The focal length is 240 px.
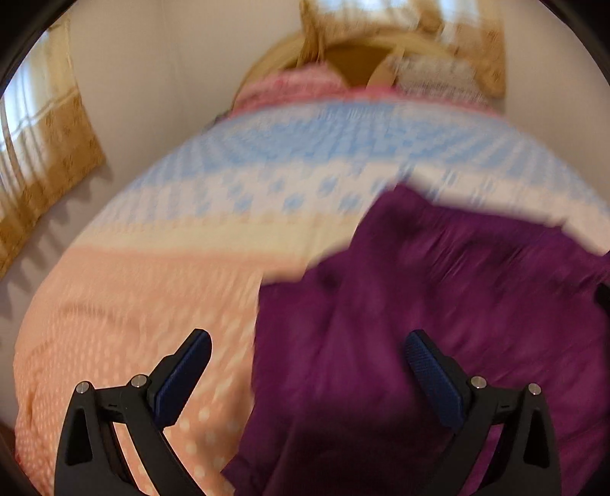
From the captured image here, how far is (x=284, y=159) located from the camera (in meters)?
0.393

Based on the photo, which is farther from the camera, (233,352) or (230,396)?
(233,352)

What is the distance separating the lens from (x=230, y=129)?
2.459ft

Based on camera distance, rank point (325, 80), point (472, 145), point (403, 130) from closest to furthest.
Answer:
point (472, 145), point (403, 130), point (325, 80)

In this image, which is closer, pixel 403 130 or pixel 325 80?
pixel 403 130

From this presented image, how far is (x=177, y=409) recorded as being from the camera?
2.39 inches

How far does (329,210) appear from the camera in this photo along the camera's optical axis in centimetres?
26.3

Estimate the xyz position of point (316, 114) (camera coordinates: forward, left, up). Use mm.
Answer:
(656, -31, 481)

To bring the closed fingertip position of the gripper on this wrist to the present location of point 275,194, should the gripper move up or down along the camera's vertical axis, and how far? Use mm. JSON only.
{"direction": "up", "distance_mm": 126}

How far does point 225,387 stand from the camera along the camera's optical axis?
0.459 feet

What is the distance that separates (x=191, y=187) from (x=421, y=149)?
1.435 ft

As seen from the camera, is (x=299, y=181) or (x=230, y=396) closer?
(x=230, y=396)

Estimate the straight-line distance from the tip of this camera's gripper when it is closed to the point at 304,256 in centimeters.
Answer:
9.6

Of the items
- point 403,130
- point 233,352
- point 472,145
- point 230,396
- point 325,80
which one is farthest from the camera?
point 325,80

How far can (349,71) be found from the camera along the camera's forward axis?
1132 millimetres

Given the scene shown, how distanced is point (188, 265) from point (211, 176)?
24.9cm

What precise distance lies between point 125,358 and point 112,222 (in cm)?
39.6

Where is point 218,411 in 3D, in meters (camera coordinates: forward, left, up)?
(0.127, 0.060, -0.102)

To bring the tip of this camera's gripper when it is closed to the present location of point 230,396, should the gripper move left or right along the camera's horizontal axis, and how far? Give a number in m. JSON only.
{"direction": "left", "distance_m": 0.052}

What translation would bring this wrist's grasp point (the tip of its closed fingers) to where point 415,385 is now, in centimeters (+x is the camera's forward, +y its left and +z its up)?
(-4.5, -4.8, -2.0)

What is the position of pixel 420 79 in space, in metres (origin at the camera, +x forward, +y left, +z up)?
(0.879, -0.626, 1.006)

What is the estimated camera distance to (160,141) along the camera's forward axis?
1.390 m

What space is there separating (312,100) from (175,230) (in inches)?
38.66

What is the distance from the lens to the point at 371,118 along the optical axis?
21.45 inches

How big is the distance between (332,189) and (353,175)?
0.048 metres

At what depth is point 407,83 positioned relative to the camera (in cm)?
91.0

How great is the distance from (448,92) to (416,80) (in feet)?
0.639
